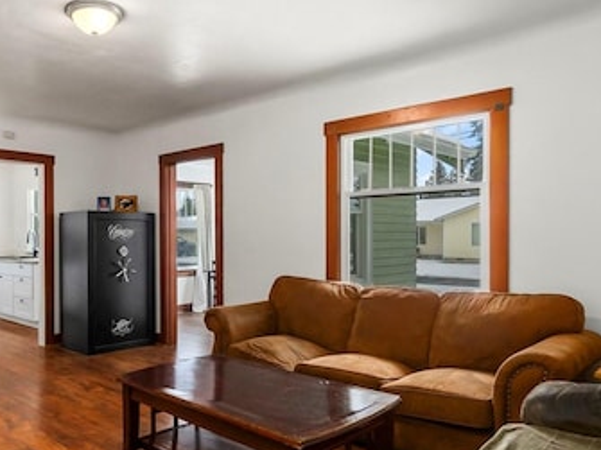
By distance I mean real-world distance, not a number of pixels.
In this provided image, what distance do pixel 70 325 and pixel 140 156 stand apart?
6.65 feet

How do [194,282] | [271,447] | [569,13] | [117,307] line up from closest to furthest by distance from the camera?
1. [271,447]
2. [569,13]
3. [117,307]
4. [194,282]

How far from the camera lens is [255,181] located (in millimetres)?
4836

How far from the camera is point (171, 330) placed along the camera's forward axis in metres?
5.66

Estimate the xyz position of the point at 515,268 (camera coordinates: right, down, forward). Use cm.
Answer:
(129, 28, 363)

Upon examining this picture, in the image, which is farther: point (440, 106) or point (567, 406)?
point (440, 106)

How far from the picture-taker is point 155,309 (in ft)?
18.7

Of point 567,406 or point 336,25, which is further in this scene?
point 336,25

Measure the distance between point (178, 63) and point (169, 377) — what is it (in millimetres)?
2191

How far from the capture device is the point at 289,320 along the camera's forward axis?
161 inches

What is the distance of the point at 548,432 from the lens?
6.81 feet

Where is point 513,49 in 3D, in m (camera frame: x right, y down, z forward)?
(1.26, -1.06, 3.64)

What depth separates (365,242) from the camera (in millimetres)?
4365

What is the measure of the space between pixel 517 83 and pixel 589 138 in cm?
53

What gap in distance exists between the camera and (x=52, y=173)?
214 inches

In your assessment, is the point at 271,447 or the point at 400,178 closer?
the point at 271,447

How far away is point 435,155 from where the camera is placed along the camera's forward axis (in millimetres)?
4051

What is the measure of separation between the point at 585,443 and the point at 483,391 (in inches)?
30.8

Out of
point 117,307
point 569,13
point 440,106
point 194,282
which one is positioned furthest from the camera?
point 194,282

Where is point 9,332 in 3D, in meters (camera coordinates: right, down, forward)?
(-3.56, 1.32, 5.99)

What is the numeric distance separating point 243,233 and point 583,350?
2829 millimetres

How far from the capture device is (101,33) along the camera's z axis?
2.81 meters

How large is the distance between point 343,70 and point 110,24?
185cm
